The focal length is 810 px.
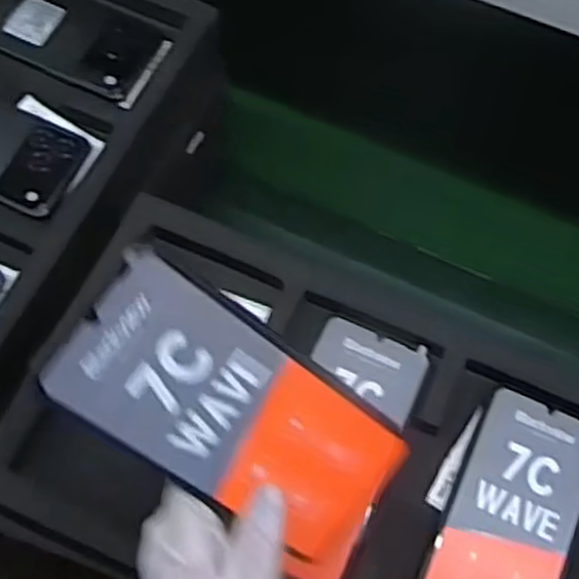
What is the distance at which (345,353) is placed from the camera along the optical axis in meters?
0.53

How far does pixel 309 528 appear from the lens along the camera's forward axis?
382 millimetres

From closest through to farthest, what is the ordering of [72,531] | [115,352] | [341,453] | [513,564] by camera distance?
1. [115,352]
2. [341,453]
3. [513,564]
4. [72,531]

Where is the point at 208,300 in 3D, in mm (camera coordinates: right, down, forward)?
(-34, 5, 341)

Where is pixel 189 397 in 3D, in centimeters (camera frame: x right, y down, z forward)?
(-4.3, 4.6, 34.8)

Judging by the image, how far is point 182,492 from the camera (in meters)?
0.36

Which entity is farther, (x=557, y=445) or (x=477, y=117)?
(x=477, y=117)

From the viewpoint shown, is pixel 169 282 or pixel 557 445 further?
pixel 557 445

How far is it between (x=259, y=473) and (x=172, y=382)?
6.1cm

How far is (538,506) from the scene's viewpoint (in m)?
0.49

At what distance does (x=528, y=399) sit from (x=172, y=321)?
0.27 metres

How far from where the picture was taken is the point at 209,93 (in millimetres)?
707

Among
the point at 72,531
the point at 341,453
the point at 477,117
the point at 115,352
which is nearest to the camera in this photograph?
the point at 115,352

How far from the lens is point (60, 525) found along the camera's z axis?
1.739 feet

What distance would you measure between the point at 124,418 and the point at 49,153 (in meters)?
0.35

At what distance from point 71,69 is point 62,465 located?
33.5cm

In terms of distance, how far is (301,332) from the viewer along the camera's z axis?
1.750 feet

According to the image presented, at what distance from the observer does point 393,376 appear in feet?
1.72

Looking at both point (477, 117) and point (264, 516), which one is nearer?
point (264, 516)

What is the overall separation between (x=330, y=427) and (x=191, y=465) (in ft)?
0.21

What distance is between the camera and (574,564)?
0.49 meters

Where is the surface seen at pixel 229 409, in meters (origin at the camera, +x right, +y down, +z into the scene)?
(-0.026, 0.052, 0.352)

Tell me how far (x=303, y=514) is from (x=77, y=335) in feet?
0.45
